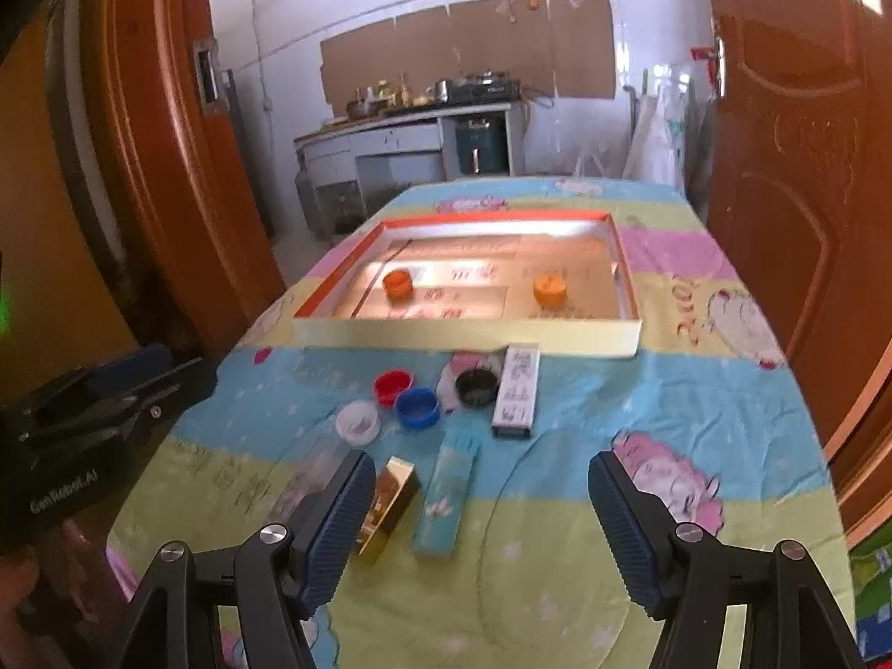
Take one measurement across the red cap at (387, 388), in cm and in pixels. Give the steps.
True size ≈ 3.1 cm
Endpoints: (376, 400), (406, 370)
Size in the image = sqrt((406 - 376)^2 + (400 - 370)^2) = 42 px
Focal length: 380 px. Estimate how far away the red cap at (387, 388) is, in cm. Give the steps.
Depth = focal length * true size / size in the image = 380 * 3.1 / 42 = 28.0 cm
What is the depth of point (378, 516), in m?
0.183
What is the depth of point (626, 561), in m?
0.078
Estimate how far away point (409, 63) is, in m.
1.706
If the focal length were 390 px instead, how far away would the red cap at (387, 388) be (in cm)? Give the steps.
Depth = focal length * true size / size in the image = 390 * 3.1 / 42 = 28.8 cm
